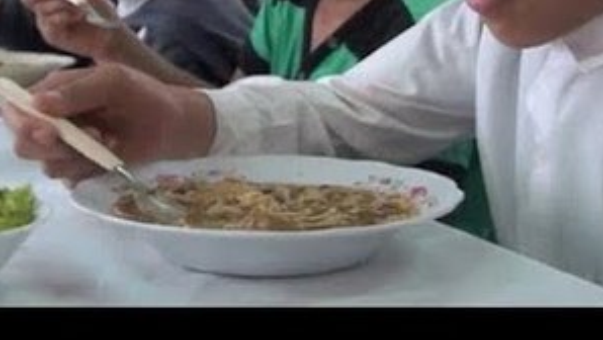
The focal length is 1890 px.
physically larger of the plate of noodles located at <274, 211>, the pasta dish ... plate of noodles
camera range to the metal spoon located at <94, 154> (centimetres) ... 116.5
